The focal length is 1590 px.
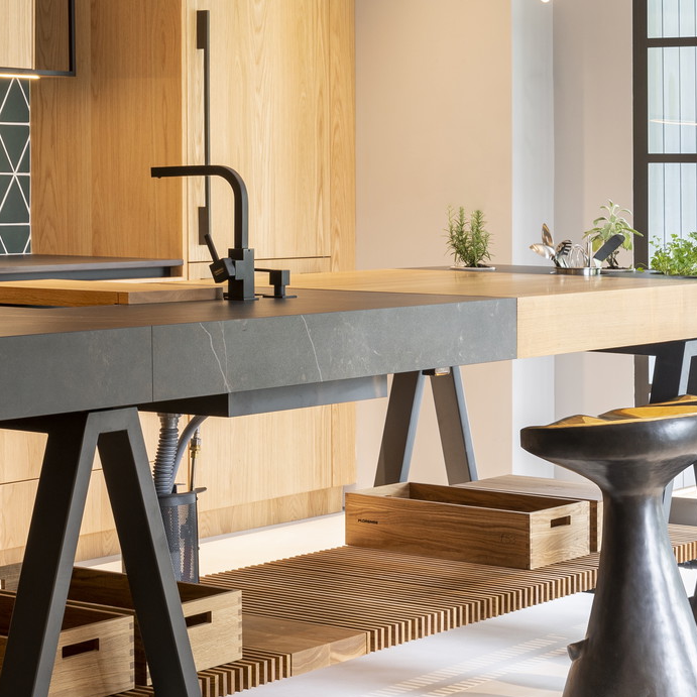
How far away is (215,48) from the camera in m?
5.20

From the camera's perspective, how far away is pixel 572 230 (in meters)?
5.61

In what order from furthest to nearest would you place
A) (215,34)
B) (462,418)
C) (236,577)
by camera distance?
(215,34), (462,418), (236,577)

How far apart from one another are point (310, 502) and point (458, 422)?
4.85 feet

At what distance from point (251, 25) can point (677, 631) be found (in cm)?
292

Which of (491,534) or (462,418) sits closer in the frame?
(491,534)

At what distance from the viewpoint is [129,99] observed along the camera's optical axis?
520cm

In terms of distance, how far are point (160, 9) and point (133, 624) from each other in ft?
9.38

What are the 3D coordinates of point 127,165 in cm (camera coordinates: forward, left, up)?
(521, 72, 60)

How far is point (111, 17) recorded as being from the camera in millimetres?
5226

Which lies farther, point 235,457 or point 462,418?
point 235,457

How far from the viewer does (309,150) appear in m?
5.60

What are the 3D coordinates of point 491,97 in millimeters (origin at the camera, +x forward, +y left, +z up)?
(5465, -495, 867)

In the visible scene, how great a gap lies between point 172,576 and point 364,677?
125 centimetres

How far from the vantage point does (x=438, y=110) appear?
18.4 ft

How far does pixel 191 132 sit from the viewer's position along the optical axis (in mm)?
5110

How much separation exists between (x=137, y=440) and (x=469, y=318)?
710 mm

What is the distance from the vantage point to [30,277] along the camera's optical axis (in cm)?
465

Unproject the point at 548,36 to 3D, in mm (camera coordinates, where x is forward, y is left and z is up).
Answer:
(5619, -711, 1109)

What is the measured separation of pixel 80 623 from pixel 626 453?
1.06 meters

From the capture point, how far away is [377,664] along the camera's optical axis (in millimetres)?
3860

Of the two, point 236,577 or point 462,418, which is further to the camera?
point 462,418

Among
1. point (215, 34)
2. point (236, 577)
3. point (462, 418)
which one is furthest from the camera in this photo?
point (215, 34)
